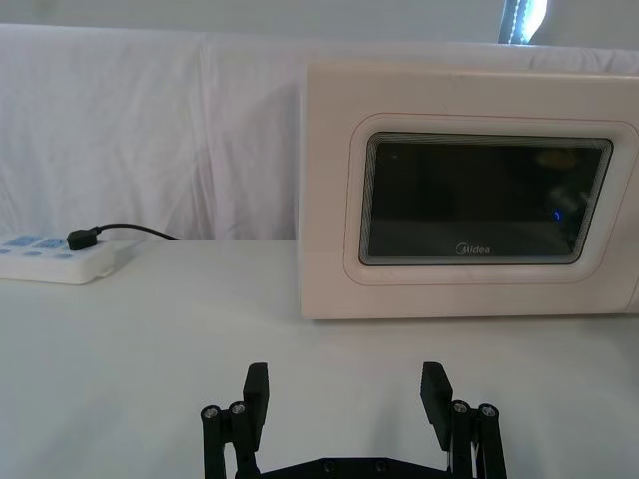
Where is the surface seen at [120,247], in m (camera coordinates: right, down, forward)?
(-0.297, 0.013, 0.577)

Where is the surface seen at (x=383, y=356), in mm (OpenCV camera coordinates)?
(56, 107, 361)

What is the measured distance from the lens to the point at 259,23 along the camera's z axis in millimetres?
794

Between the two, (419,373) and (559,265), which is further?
(559,265)

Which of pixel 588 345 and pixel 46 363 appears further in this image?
pixel 588 345

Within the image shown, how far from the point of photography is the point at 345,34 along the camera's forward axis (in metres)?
0.82

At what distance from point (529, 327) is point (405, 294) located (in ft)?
0.46

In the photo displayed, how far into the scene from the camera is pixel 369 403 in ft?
1.01

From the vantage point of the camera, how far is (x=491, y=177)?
0.36 metres

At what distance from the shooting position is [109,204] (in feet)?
2.11

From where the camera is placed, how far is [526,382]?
33.3 cm

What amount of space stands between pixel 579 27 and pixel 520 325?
77.1 cm

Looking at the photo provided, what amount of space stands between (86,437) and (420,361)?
0.27m

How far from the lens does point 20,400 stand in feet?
0.98

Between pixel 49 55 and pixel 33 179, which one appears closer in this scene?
pixel 49 55

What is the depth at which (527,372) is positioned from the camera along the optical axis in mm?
345

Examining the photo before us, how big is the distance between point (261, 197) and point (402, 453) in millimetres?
485
